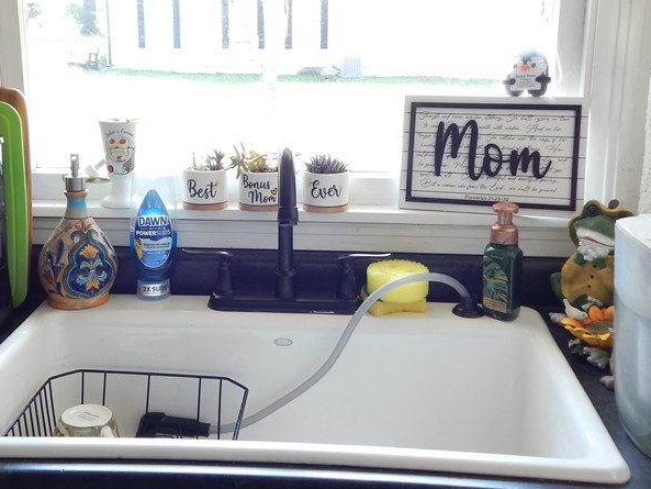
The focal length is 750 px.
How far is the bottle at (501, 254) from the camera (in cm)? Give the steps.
Opposite edges: (506, 201), (499, 319)
True size ≈ 19.5 cm
Size in the image = √((506 − 499)² + (319 − 201)²) = 118 px
Depth = focal length × true size / size in the image = 750 × 19.5 / 118 = 123.9 cm
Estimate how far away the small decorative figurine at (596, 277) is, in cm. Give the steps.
Opposite edges: (615, 199), (592, 366)
True size ≈ 25.1 cm
Size in the image = √((615 − 592)² + (366 − 199)²) = 169 px
Depth = focal length × true size / size in the image = 750 × 25.1 / 169 = 111.4 cm
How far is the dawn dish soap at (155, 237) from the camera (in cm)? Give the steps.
Opposite edges: (152, 187), (152, 300)
True size ≈ 20.0 cm
Size in the image = 300 − 187 = 113 px
Depth = focal length × true size / size in the image = 750 × 20.0 / 113 = 132.7 cm
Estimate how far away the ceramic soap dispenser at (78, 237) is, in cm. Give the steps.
Opposite edges: (75, 154), (66, 309)
True size ≈ 27.4 cm
Size in the image = √((75 − 66)² + (309 − 154)²) = 155 px
Depth = focal length × true size / size in the image = 750 × 27.4 / 155 = 132.6 cm
